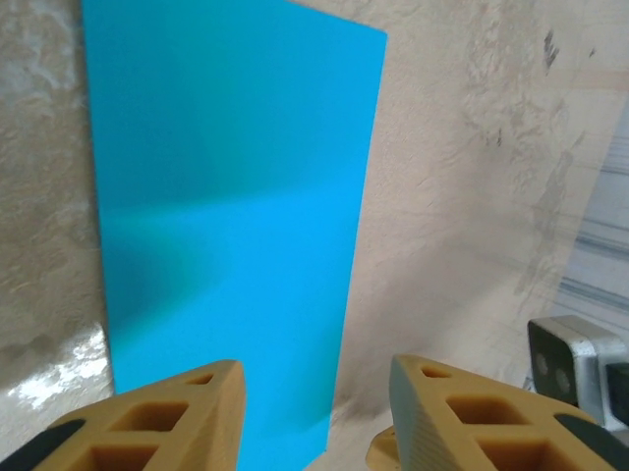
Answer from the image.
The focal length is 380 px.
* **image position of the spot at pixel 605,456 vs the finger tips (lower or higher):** Lower.
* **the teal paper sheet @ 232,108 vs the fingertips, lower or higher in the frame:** Higher.
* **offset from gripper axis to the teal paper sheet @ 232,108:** Left by 2.2 centimetres, up by 5.7 centimetres.
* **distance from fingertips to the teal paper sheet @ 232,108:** 7.2 centimetres.
